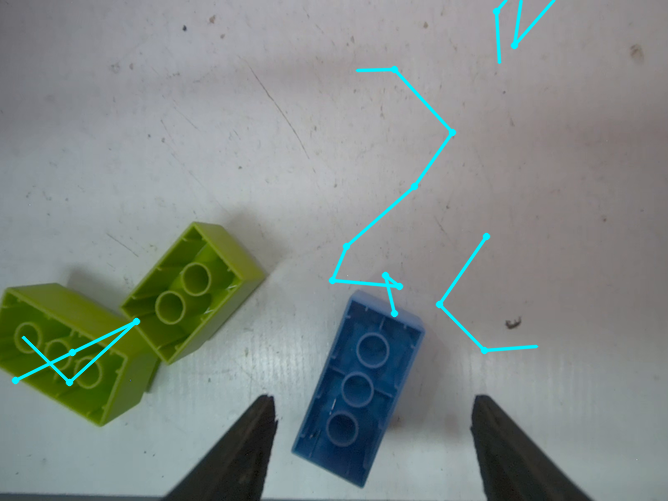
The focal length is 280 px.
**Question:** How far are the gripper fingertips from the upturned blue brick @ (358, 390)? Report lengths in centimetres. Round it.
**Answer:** Around 2 cm to the upturned blue brick @ (358, 390).

